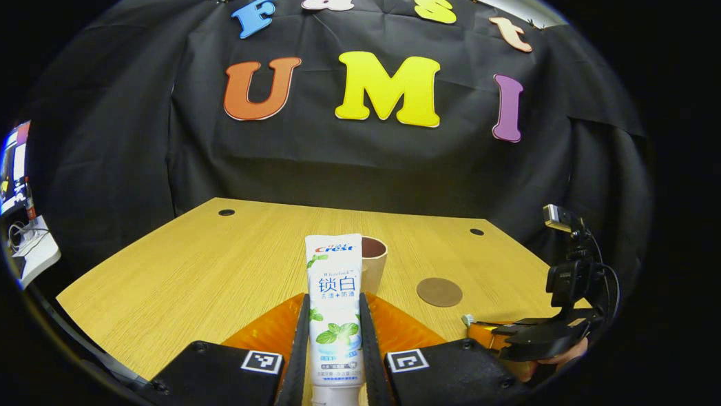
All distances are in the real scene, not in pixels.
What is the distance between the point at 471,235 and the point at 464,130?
38.3 cm

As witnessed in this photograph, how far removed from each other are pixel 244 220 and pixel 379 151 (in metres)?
0.463

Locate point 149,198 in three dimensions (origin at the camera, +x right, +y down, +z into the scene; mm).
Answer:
(-763, -24, 527)

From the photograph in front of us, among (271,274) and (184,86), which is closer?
(271,274)

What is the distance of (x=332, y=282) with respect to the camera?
12.9 cm

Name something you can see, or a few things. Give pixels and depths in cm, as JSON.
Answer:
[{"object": "white toothpaste tube", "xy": [333, 305], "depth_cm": 11.9}]

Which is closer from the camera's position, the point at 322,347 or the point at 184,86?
the point at 322,347

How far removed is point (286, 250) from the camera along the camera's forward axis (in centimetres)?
40.9

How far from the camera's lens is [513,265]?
401 mm

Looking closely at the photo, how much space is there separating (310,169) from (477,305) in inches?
24.56

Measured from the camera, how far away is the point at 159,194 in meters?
0.572

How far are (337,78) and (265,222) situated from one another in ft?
1.808

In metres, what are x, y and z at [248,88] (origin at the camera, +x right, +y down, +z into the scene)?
(-0.376, -0.462, 0.602)

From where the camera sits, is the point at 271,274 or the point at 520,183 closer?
the point at 271,274

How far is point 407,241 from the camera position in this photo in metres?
0.502

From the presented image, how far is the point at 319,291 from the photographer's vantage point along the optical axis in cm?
12.5

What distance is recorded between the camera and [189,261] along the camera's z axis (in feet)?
0.985

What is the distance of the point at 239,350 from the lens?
58mm
